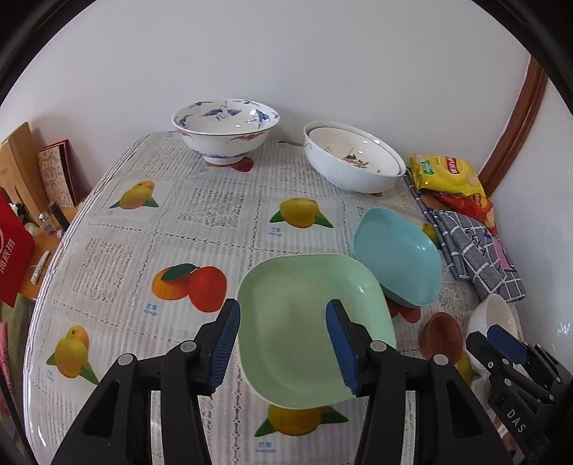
The spot at (109, 291): more than 0.4 m from the lens or not? Format: JSON

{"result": false}

ok so the spot at (420, 323) and the spot at (356, 411), which one is further away from the camera in this shot
Format: JSON

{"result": "spot at (420, 323)"}

The spot at (299, 74) nearer to the lens than the spot at (399, 315)? Format: JSON

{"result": false}

checking depth order, the spot at (222, 270) or the spot at (188, 74) nearer the camera? Format: JSON

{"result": "spot at (222, 270)"}

Distance from the spot at (109, 291) to the spot at (222, 270) in metres? Format: JSON

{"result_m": 0.139}

